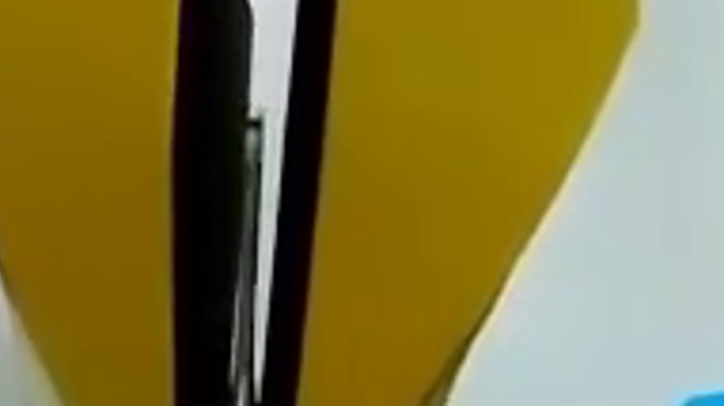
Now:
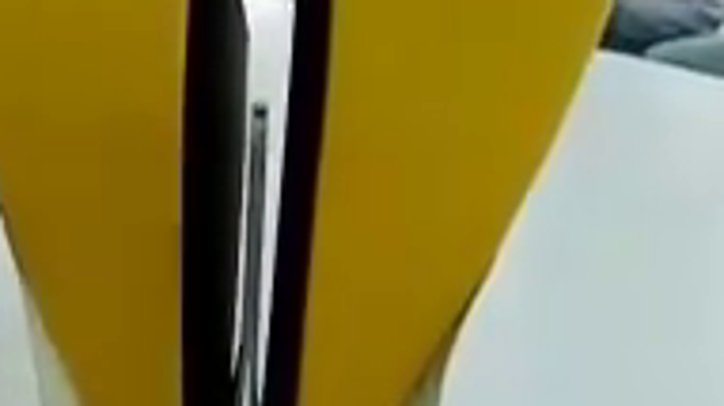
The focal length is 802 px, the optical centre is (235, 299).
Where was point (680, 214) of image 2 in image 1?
out of view
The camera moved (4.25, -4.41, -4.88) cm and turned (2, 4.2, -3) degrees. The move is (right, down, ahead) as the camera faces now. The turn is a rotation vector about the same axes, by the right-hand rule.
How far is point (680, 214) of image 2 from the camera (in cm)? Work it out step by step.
In image 1: out of view, so can't triangulate
Estimated depth ≈ 45.4 cm
